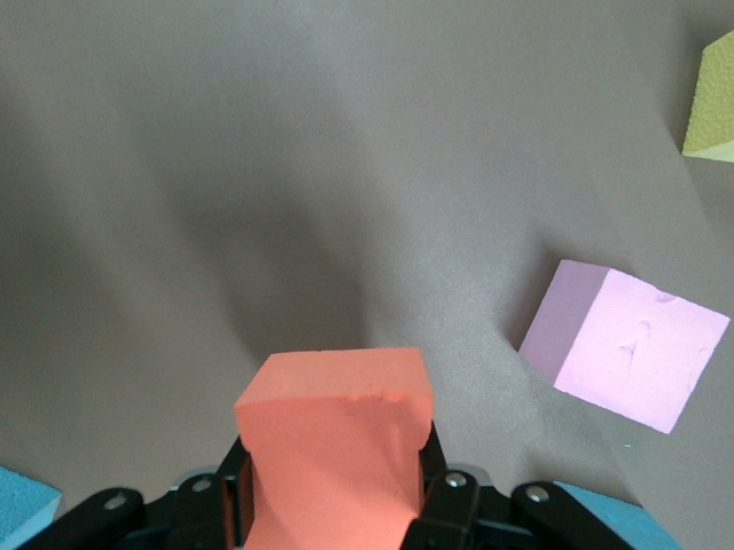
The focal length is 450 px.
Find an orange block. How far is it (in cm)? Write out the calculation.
Position in the image: (335, 423)
Opposite edges: (248, 449), (419, 449)
Apparent size = 419 - 248 = 171 px
Physical size ≈ 5.2 cm
Depth = focal length * physical size / apparent size = 450 * 5.2 / 171 = 13.7 cm
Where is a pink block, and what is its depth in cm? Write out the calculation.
Position in the image: (621, 344)
Opposite edges: (595, 403), (646, 283)
Apparent size = sqrt((646 - 595)^2 + (403 - 283)^2) = 130 px
Physical size ≈ 6.1 cm
Depth = focal length * physical size / apparent size = 450 * 6.1 / 130 = 21.1 cm
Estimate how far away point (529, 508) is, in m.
0.101
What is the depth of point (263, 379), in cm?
14.5
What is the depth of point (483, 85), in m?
0.251
